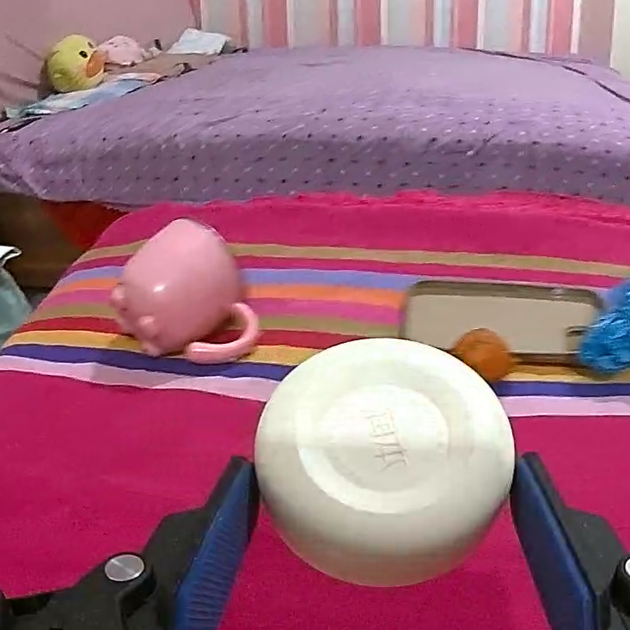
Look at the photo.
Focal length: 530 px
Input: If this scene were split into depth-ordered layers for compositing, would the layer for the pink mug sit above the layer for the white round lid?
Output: no
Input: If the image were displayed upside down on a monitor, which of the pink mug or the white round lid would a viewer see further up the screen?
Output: the white round lid
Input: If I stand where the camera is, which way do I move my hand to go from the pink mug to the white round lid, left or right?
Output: right
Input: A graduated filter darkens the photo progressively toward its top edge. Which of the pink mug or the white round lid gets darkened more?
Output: the pink mug
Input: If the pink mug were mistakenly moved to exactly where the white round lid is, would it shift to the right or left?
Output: right
